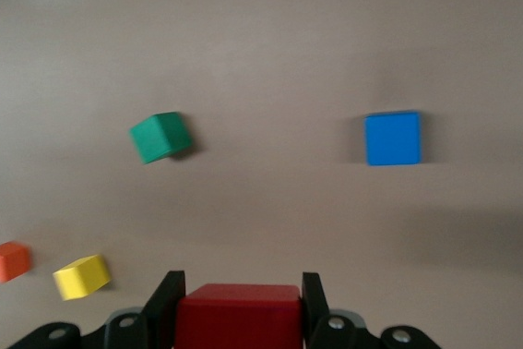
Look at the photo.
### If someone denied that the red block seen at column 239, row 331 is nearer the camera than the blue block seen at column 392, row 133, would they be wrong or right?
wrong

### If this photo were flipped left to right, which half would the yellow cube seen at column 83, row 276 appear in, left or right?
right

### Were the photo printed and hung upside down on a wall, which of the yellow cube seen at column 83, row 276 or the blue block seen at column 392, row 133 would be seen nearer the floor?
the blue block

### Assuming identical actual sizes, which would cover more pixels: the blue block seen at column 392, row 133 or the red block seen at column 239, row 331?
the red block

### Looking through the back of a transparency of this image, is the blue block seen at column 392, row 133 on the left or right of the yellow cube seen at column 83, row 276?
left

